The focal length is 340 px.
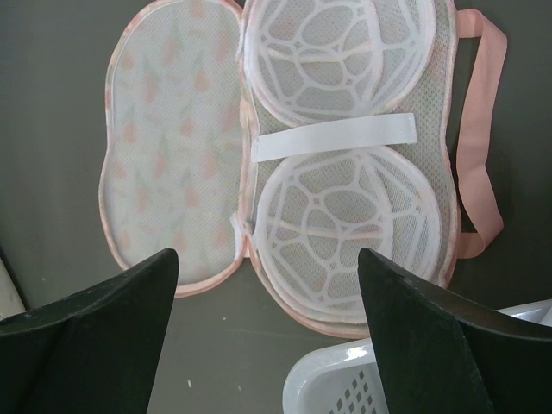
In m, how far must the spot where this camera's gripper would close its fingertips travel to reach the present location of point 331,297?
0.16

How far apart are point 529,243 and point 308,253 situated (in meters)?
0.17

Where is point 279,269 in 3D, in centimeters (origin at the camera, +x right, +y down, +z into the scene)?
(0.3, 5.2, 29.8)

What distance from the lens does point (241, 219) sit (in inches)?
12.73

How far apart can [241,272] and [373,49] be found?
0.23 meters

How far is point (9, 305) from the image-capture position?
1.438 feet

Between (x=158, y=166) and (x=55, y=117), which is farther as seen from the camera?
(x=55, y=117)

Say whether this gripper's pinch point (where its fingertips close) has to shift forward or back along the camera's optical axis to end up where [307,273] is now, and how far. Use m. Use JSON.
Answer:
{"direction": "forward", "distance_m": 0.150}

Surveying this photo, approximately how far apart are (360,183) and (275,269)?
105 millimetres

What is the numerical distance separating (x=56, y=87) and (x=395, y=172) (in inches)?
16.72

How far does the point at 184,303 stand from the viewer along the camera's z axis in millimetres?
364

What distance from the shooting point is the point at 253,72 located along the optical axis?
0.30m

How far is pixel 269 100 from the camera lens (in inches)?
12.01

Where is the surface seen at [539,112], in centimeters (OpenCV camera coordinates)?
(19.1, -7.1, 24.3)

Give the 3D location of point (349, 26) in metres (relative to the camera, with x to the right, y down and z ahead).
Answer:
(0.064, -0.159, 0.291)

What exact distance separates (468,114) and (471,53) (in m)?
0.05

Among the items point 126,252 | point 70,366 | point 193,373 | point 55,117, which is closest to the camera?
point 70,366

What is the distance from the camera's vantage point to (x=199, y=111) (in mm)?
350

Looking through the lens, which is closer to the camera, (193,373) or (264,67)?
(264,67)

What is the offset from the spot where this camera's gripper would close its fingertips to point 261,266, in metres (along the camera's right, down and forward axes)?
(-0.009, 0.032, 0.159)

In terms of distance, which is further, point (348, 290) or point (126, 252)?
point (126, 252)

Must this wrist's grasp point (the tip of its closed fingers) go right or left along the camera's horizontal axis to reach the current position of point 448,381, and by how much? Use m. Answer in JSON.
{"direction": "right", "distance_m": 0.042}

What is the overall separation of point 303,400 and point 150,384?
0.13 metres

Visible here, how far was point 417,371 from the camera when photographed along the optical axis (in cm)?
9.0

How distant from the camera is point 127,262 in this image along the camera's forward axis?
390 mm

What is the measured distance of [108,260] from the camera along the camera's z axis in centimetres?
40.3

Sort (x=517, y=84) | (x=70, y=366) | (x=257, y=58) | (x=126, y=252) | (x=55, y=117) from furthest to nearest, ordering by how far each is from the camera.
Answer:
(x=55, y=117), (x=126, y=252), (x=257, y=58), (x=517, y=84), (x=70, y=366)
